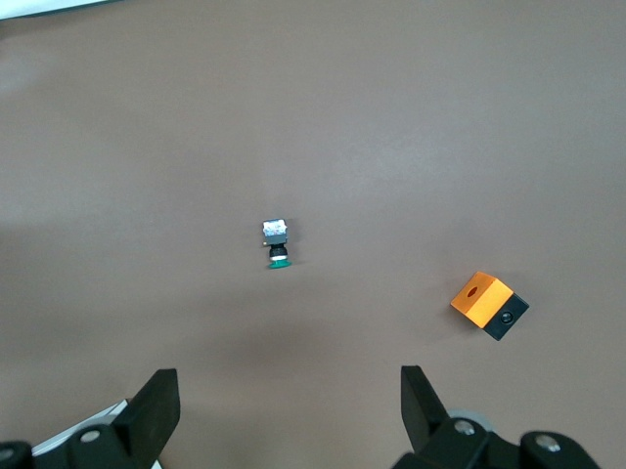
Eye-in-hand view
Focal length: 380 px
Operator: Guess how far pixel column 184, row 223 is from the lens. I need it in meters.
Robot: Somewhere near 0.637 meters.
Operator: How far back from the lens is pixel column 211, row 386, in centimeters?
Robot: Depth: 65.4 centimeters.
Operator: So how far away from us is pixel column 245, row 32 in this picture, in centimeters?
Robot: Looks like 61.0 centimeters.
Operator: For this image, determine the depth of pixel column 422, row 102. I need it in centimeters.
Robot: Estimated at 60.6 centimeters.
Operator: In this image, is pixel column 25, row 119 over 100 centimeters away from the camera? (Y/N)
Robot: N
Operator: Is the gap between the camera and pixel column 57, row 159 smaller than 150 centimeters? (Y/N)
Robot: Y
